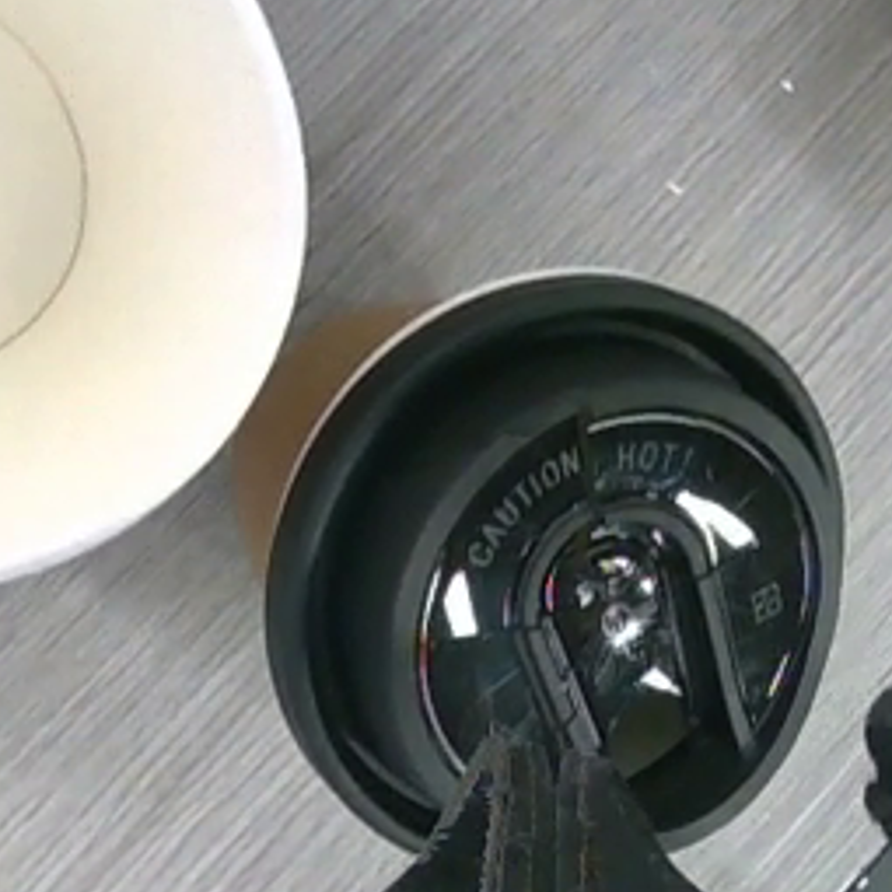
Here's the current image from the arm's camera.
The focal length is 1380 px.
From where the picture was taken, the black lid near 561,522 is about 177 millimeters away.
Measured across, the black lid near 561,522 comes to 80 millimeters.
